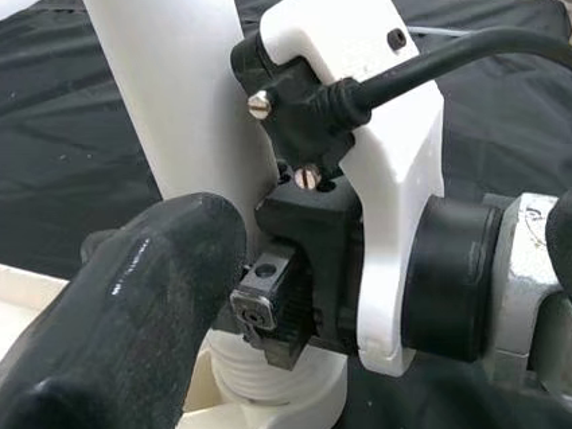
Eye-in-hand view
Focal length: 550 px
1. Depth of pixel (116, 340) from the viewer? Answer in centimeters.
6.4 cm
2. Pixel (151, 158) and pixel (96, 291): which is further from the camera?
Pixel (151, 158)
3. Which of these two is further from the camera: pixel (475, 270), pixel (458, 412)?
Pixel (458, 412)
